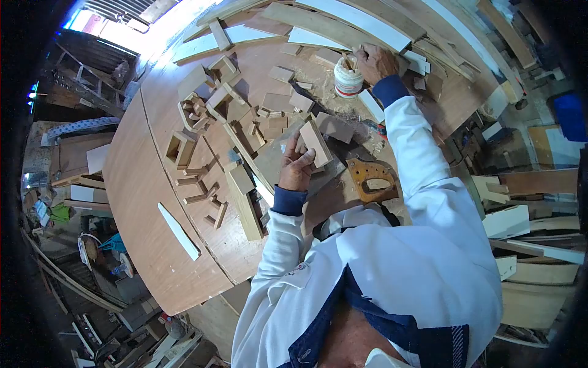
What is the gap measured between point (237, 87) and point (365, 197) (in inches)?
21.76

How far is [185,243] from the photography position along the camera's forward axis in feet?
2.11

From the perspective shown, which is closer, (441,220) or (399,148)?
(441,220)

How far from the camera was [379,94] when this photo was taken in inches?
12.22

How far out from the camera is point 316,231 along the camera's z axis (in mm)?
433

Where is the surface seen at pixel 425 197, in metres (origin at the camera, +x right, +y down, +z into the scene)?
(0.210, 0.013, 0.278)

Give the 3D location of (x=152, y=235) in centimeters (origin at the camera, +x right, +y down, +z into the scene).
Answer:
(-74.8, 22.2, 68.8)

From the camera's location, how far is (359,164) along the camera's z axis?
19.26 inches

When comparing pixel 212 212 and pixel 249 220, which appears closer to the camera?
pixel 249 220

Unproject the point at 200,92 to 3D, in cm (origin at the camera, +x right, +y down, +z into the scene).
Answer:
(-38.4, -36.1, 55.4)

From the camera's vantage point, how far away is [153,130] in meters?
0.67

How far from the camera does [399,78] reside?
0.942 feet

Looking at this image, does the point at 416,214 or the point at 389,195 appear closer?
the point at 416,214

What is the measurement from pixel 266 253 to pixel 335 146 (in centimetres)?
32.6

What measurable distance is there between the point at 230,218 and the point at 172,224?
12.67 inches

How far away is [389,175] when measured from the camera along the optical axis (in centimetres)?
48.1

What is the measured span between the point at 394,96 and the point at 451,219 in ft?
0.77

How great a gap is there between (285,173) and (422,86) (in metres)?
0.50

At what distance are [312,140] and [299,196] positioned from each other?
0.394ft

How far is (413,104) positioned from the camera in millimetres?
277

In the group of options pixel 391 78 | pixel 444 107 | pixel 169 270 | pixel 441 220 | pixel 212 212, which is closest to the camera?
pixel 441 220

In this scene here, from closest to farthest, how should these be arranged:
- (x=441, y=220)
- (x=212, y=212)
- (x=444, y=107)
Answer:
(x=441, y=220)
(x=444, y=107)
(x=212, y=212)

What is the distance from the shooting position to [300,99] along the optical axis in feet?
1.63
